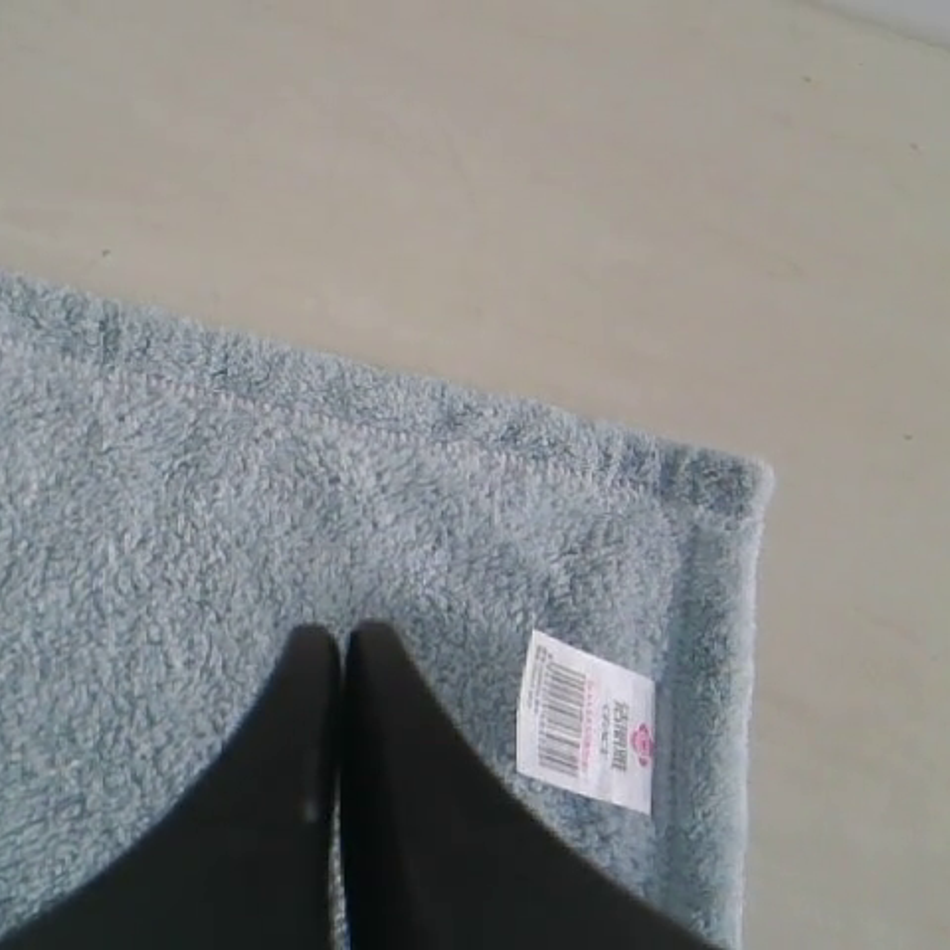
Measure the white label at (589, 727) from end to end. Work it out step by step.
Physical span ~ 3.1 cm
Edge pixels: (571, 791), (609, 662)
Apparent span = sqrt((609 - 571)**2 + (791 - 662)**2) = 134 px
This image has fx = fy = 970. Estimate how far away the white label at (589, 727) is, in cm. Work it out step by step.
Depth = focal length * physical span / apparent span = 970 * 3.1 / 134 = 22.4 cm
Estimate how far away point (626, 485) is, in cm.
25.5
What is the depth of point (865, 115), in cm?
31.9
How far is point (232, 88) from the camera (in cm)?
28.3
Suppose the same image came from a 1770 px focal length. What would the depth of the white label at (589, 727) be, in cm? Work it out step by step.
Depth = focal length * physical span / apparent span = 1770 * 3.1 / 134 = 40.9 cm
